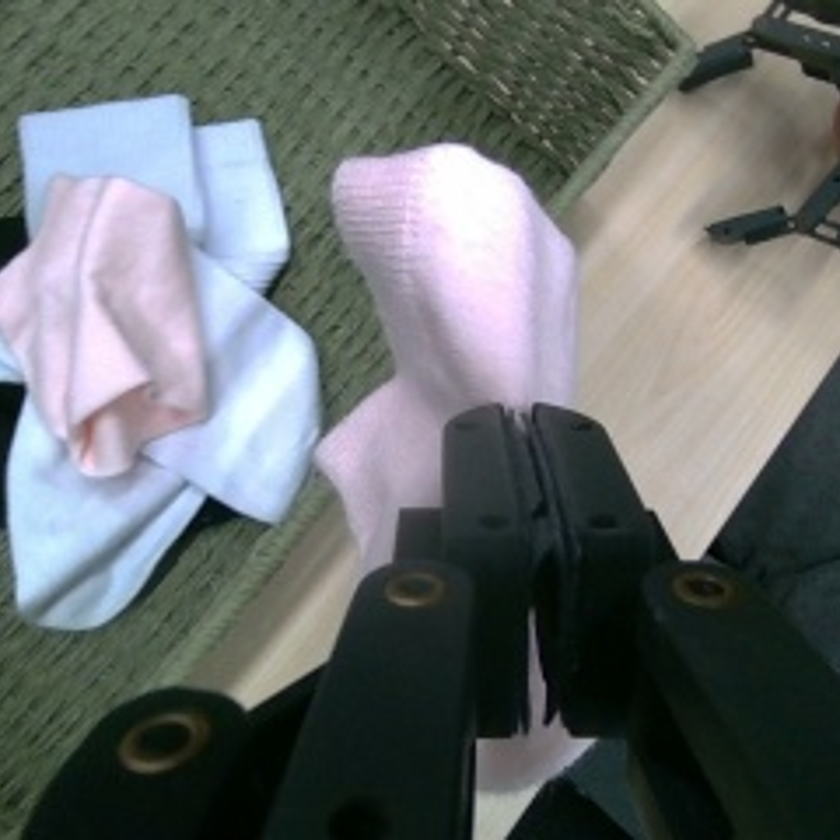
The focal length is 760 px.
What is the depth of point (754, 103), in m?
0.425
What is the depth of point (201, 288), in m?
0.307
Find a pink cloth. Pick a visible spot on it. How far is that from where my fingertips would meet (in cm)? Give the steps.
Where the fingertips would meet: pixel (509, 470), depth ≈ 11.4 cm
Pink cloth: pixel (85, 302), depth ≈ 26.5 cm
Forward = object depth - fingertip depth = 26.5 - 11.4 = 15.1 cm
Right of the fingertips ≈ -13.5 cm
Down from the fingertips ≈ -4.9 cm
Straight-line distance = √(forward² + right² + down²) = √(15.1² + (-13.5)² + (-4.9)²) = 20.8 cm
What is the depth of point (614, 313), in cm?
39.0
